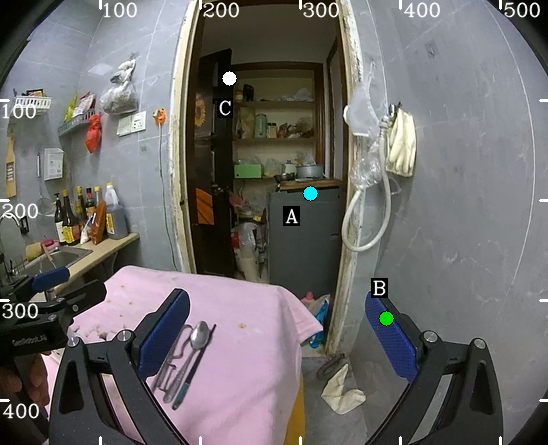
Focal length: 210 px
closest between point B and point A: point B
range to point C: 1351 millimeters
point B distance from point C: 1854 millimeters
